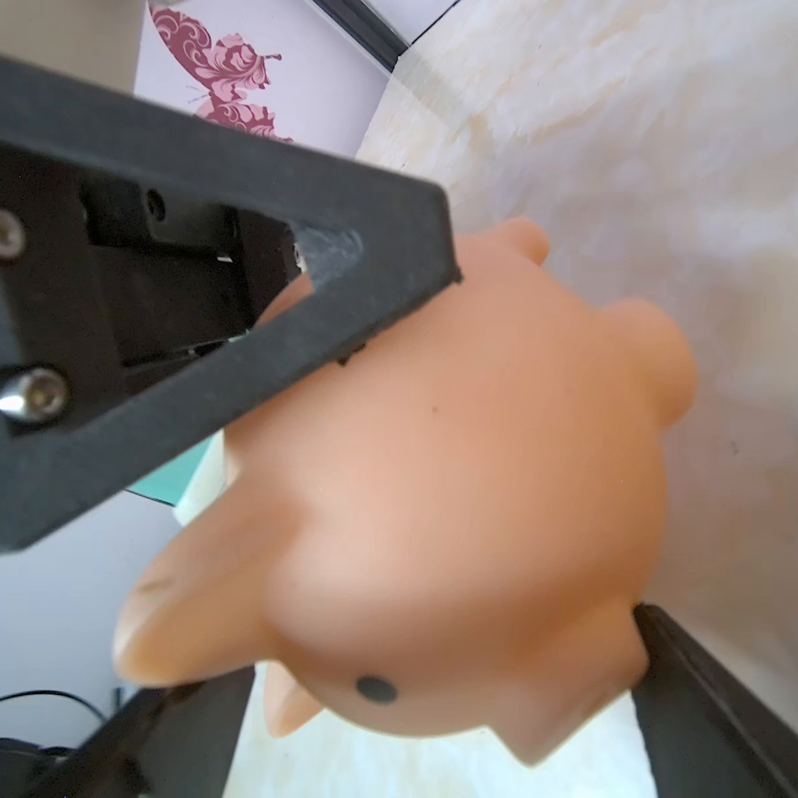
move to the glossy peach-tan plastic piggy bank in tool frame: left by 1.0 cm; up by 4.3 cm; back by 0.5 cm
